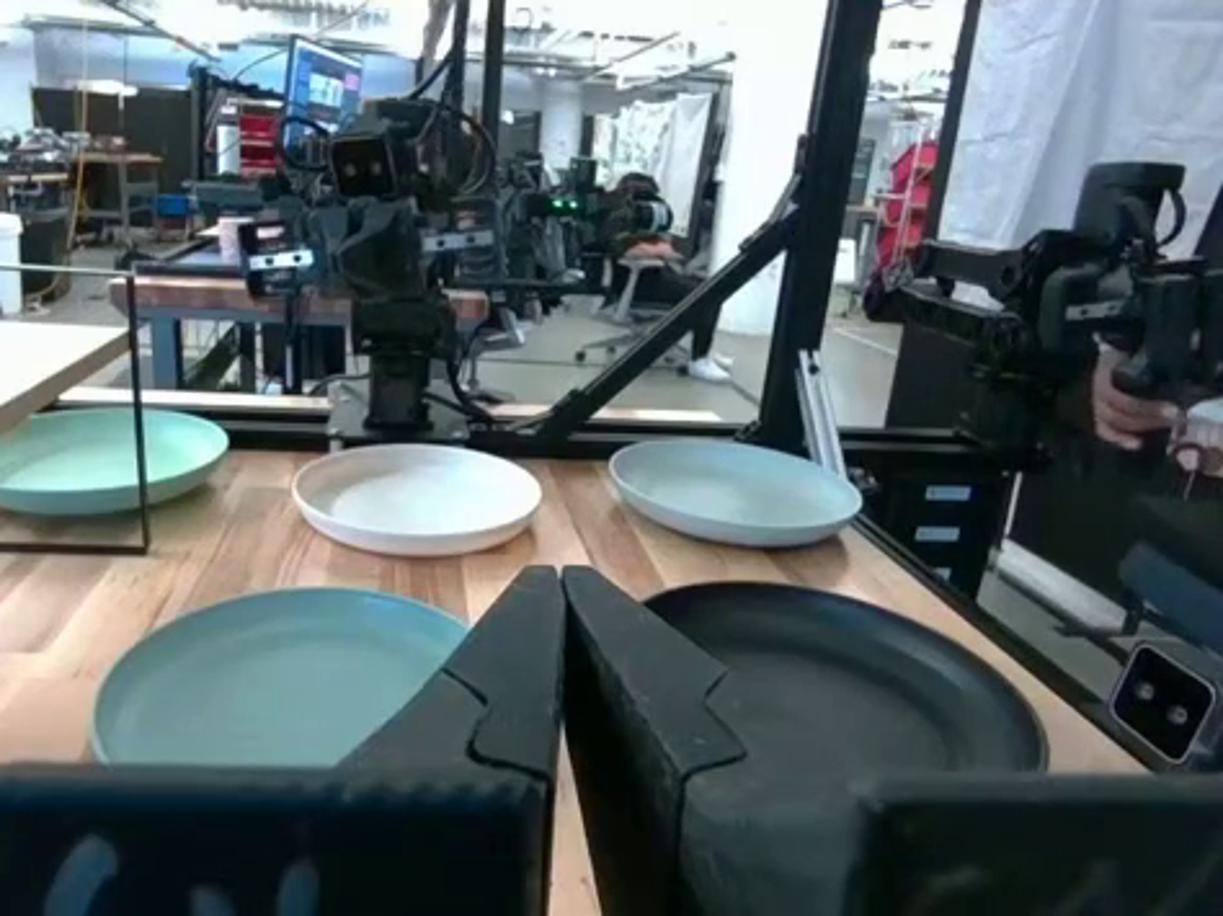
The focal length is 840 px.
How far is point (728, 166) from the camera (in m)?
4.530
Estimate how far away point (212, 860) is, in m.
0.035
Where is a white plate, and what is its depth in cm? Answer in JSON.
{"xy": [424, 501], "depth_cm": 65.0}
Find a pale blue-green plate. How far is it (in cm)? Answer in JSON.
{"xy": [58, 468], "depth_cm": 65.4}
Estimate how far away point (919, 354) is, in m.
2.934
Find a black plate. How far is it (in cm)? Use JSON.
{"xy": [855, 697], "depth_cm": 43.0}
